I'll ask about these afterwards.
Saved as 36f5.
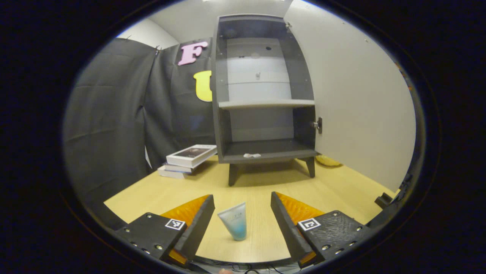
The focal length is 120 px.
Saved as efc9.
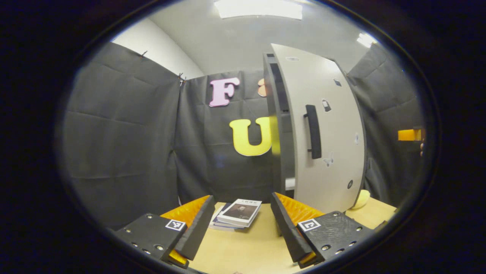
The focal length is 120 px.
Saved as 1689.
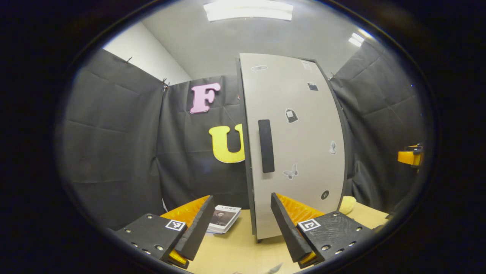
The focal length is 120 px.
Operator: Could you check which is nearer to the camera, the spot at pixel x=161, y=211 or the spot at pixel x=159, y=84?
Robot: The spot at pixel x=161, y=211
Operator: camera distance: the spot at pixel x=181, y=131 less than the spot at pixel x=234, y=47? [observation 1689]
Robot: Yes
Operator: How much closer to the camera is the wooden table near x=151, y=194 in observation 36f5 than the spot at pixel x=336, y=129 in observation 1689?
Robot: 6.2 cm
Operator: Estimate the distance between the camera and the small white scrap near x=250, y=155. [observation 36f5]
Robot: About 28.0 cm
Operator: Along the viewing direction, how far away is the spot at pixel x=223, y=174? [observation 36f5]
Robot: About 37.0 cm
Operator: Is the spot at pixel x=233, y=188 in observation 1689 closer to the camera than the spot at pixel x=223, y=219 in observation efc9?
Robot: No
